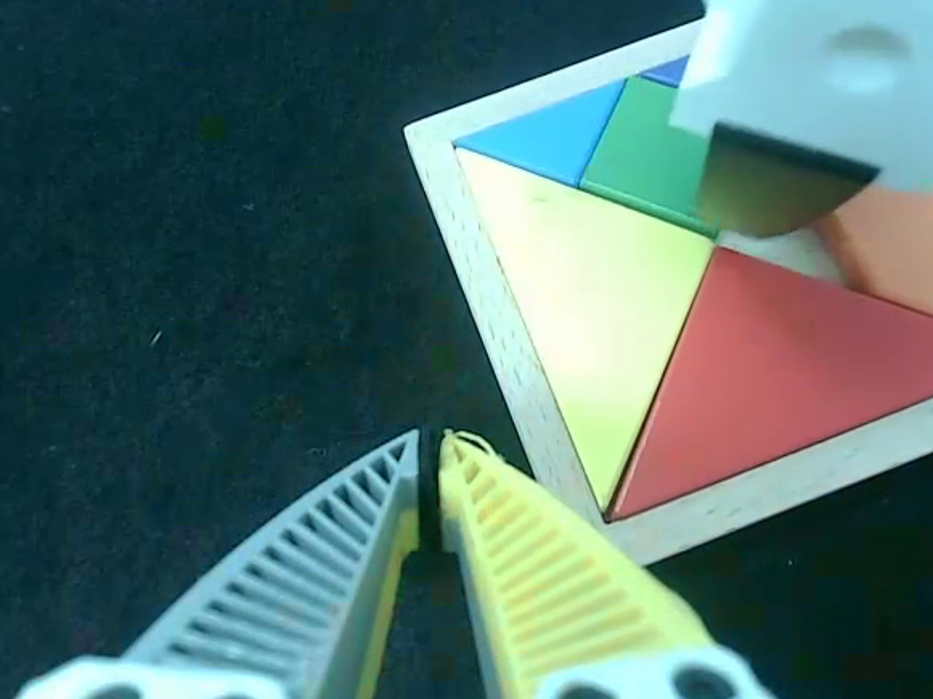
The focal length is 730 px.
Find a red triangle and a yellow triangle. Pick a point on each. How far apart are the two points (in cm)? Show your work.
Red triangle: at (803, 378), depth ≈ 16.5 cm
Yellow triangle: at (594, 312), depth ≈ 17.4 cm
Offset in the image plane ≈ 4.8 cm
Depth offset = 17.4 - 16.5 = 0.9 cm
Straight-line distance = √(offset in the image plane² + depth offset²) = √(4.8² + 0.9²) = 4.9 cm
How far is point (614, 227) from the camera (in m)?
0.182
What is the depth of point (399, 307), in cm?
17.9
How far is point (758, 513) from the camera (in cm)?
15.6
